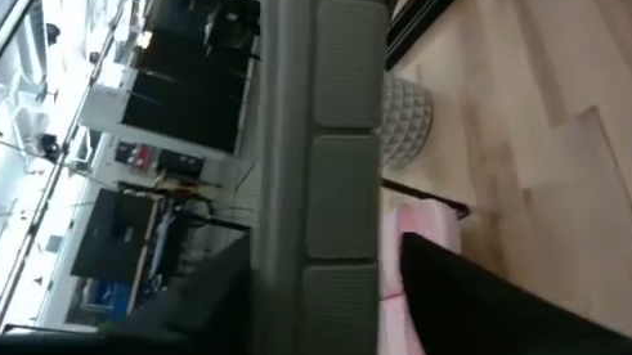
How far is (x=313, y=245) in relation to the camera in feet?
0.262

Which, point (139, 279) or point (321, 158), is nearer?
point (321, 158)

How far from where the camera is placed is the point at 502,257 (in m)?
0.421

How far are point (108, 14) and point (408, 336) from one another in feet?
16.009

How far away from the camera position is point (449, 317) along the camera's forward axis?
3.16 inches

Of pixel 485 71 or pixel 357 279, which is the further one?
pixel 485 71

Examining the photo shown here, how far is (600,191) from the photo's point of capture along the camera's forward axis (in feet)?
1.147

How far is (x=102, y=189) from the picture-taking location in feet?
9.768

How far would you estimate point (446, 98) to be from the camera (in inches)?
22.38

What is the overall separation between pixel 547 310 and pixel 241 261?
5.5cm

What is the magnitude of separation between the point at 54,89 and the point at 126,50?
2.729ft

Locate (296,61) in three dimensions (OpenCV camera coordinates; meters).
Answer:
(-0.004, -0.022, 0.080)

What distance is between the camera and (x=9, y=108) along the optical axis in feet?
12.932

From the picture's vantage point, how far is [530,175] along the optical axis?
1.363 ft

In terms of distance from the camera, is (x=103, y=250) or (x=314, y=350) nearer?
(x=314, y=350)

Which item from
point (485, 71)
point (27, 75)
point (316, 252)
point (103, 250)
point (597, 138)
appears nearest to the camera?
point (316, 252)

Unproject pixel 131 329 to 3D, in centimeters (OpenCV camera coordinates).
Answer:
(-2.5, 2.0, 5.4)

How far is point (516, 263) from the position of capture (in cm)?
40.4

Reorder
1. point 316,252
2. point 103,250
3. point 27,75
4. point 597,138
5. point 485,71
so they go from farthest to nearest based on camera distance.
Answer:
point 27,75
point 103,250
point 485,71
point 597,138
point 316,252

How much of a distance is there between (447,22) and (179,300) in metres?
0.630

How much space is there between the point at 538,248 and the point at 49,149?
15.647 feet

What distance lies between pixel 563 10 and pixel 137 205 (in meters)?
3.063

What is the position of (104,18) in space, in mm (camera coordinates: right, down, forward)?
(-2236, -1680, 4261)
